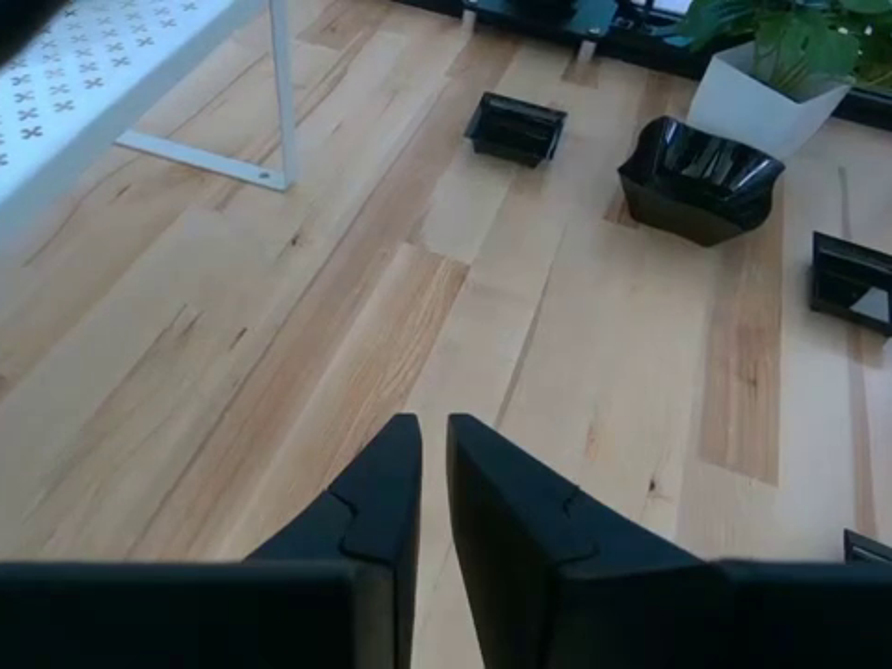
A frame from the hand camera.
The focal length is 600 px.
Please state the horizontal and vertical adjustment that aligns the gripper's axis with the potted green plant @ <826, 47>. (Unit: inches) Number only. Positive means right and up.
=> +9.7, +3.8
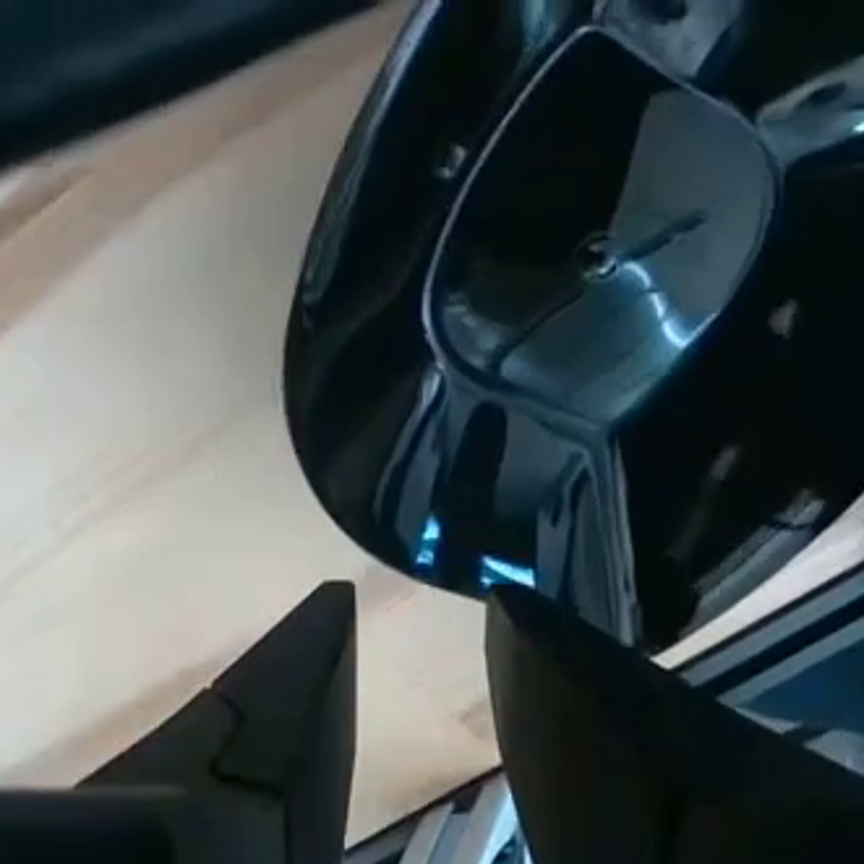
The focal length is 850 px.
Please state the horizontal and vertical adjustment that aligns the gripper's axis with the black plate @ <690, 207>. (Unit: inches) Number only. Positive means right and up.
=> +1.2, +2.0
